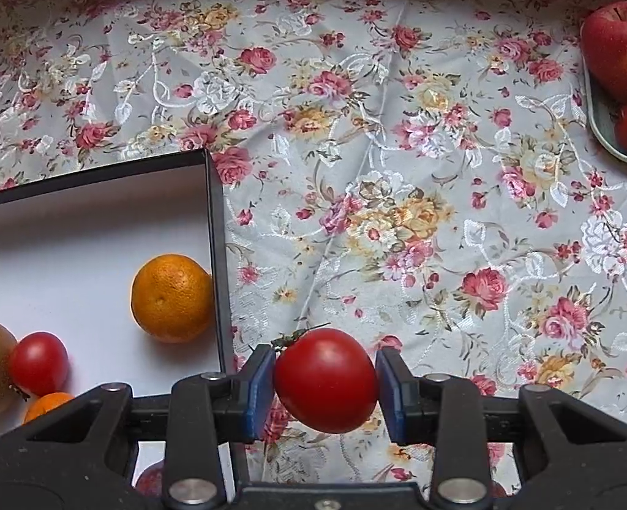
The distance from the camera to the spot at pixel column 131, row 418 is 91 mm.
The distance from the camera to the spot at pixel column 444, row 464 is 67 mm.
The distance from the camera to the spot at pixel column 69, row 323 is 228 mm.
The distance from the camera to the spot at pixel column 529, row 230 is 237 mm.
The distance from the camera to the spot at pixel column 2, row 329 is 207 mm.
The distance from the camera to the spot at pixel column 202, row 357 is 221 mm.
